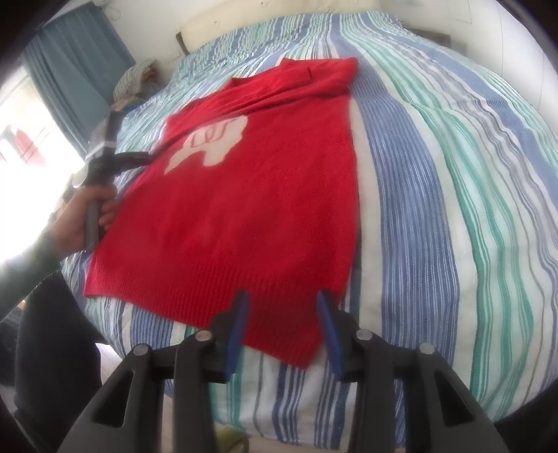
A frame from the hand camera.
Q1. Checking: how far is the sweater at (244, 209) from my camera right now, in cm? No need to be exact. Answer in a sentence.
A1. Looking through the camera, the sweater at (244, 209) is about 16 centimeters away.

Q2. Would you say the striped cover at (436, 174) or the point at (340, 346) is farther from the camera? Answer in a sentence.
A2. Depth comparison of the striped cover at (436, 174) and the point at (340, 346): the farther is the striped cover at (436, 174).

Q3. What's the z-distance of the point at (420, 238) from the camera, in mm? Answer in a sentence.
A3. Looking through the camera, the point at (420, 238) is about 116 millimeters away.

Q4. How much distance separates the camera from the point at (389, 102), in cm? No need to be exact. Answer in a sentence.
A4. The point at (389, 102) has a depth from the camera of 19 centimeters.

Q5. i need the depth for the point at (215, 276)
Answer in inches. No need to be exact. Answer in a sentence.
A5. Relative to the camera, the point at (215, 276) sits at a depth of 6 inches.

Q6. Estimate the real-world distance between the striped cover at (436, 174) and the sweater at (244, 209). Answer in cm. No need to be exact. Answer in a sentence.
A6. The estimated distance from the sweater at (244, 209) to the striped cover at (436, 174) is 15 centimeters.

